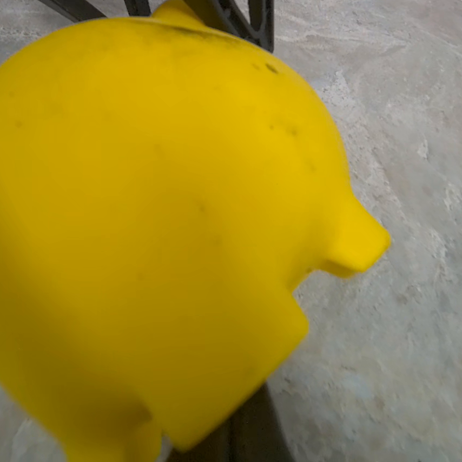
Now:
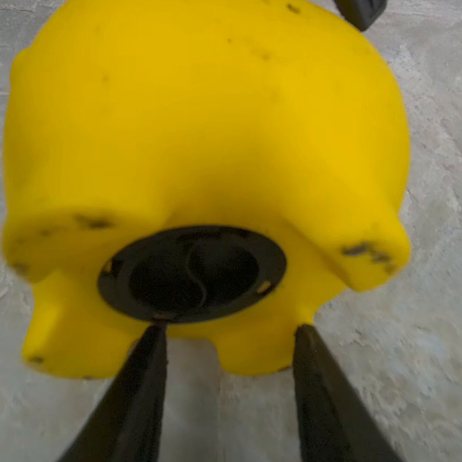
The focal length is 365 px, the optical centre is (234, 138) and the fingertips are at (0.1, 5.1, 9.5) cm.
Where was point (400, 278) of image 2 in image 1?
[329, 318]
